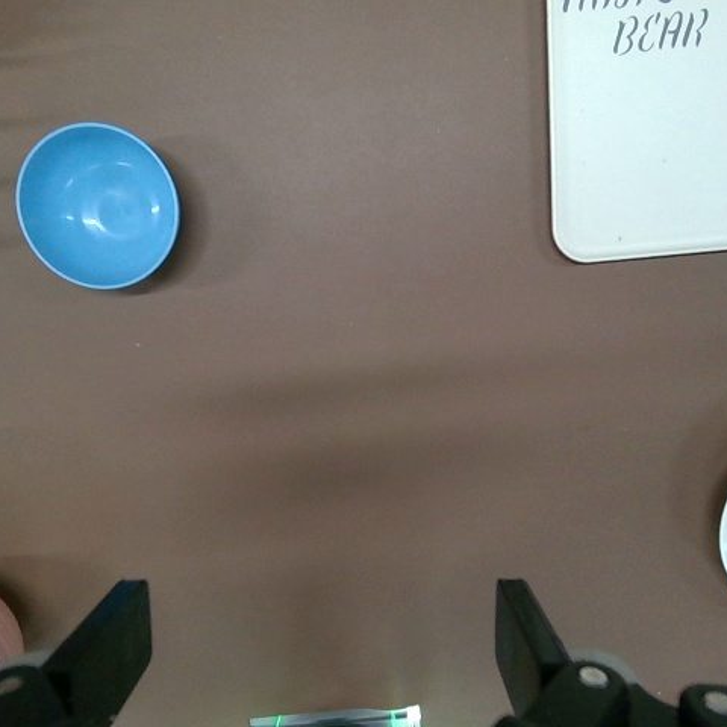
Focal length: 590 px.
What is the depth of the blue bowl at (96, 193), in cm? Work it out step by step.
Physical size ≈ 13.6 cm
Edge pixels: (97, 123), (97, 288)
Apparent size = 288 - 123 = 165 px
Distance = focal length · physical size / apparent size = 590 · 13.6 / 165 = 48.6 cm
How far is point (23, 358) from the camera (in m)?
0.564
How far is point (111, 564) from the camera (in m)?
0.613
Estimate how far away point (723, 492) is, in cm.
60.8
